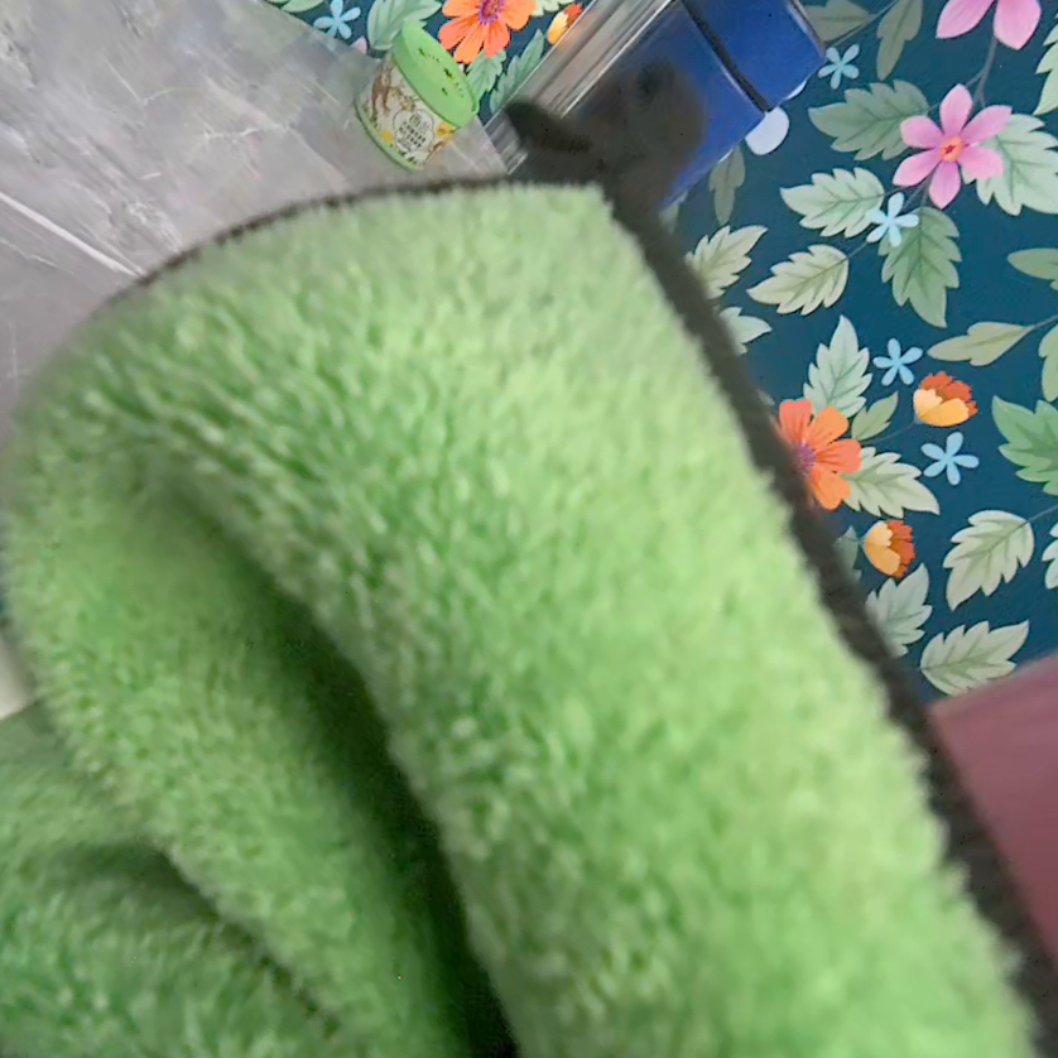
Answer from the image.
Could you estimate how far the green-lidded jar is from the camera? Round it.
53 centimetres
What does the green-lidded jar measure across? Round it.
7 centimetres
